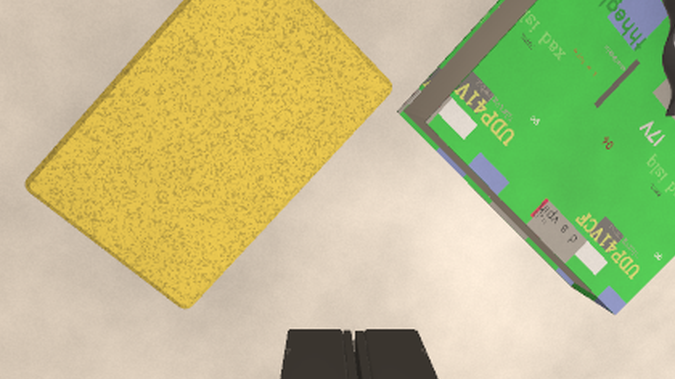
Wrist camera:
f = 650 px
Prompt: closer one? the book at pixel (603, 98) / pixel (161, 55)
Response: The nearer one is pixel (161, 55).

Prompt: What distance separates the sponge at pixel (211, 126) from the camera (mm)?
Response: The depth is 219 mm.

Prompt: What is the distance between the camera and pixel (169, 288) (mm)?
Response: Pixel (169, 288) sits about 228 mm away.

